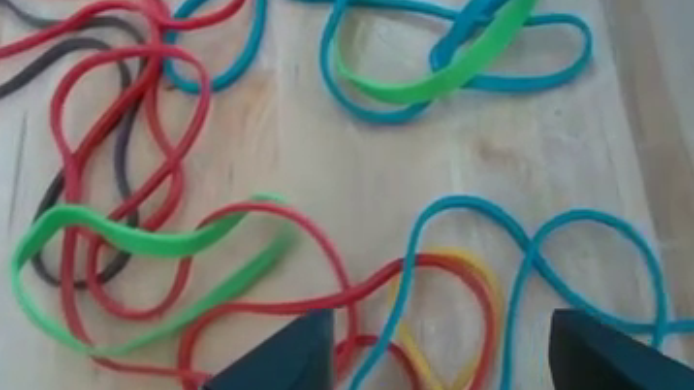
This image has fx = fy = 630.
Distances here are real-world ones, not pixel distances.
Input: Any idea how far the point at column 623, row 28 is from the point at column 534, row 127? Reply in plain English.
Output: It's about 0.035 m.
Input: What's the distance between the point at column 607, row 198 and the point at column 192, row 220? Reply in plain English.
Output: That's roughly 0.103 m.
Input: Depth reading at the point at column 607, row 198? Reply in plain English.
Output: That's 0.141 m.
